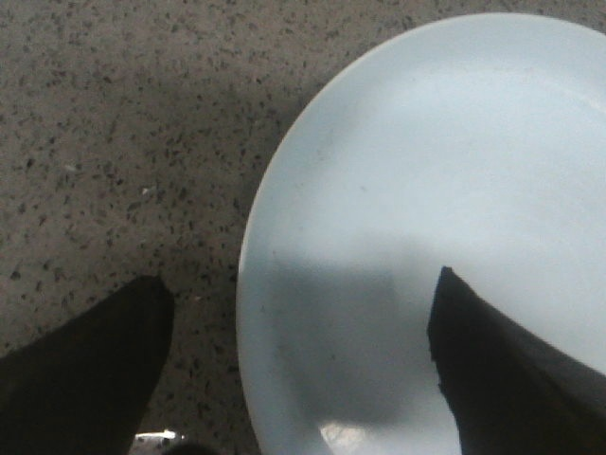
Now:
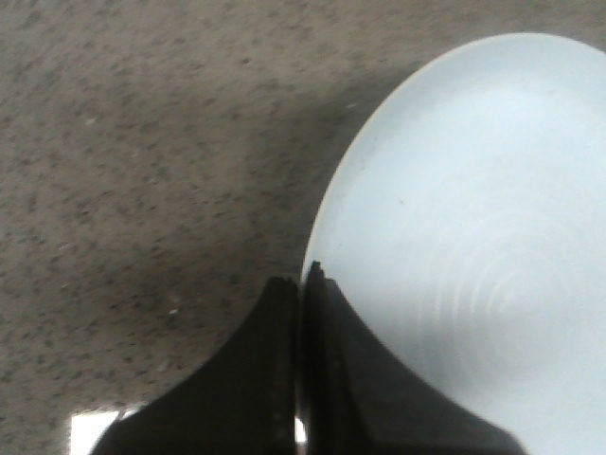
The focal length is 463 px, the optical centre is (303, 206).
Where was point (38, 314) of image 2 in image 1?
[104, 270]
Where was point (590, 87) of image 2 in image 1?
out of view
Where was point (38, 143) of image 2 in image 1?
[126, 63]
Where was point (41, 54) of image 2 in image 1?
out of view
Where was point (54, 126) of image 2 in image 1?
[147, 45]
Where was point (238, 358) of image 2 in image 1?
on the gripper
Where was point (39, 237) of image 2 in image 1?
[116, 176]
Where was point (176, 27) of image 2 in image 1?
out of view
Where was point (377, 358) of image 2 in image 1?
on the gripper
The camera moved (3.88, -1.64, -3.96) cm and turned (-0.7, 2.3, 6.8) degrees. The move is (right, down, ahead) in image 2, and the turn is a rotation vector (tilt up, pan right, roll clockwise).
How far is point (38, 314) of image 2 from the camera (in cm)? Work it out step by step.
Same point in image 1: (104, 270)
Lens distortion: small
With the camera's turn undone = (104, 270) rotated by (0.7, -2.3, -6.8) degrees = (91, 290)
Parallax in x = 91 − 38 = 53 px
Pixels from centre = 91 − 303 = -212 px
Depth = (focal length × move right − pixels from centre × move ahead) ÷ parallax = (463 × 3.88 − (-212) × (-3.96)) ÷ 53 = (1796.44 − 839.52) ÷ 53 = 956.92 ÷ 53 = 18.1 cm
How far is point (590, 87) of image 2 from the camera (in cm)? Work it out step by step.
Same point in image 1: out of view, so can't triangulate
Estimated depth ≈ 17.0 cm
